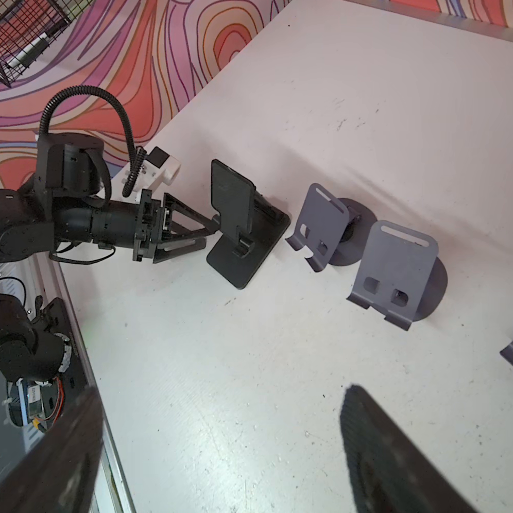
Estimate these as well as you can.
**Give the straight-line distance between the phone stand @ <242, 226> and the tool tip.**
34.3 cm

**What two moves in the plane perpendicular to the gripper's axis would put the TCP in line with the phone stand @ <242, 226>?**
right 1.8 cm / down 12.6 cm

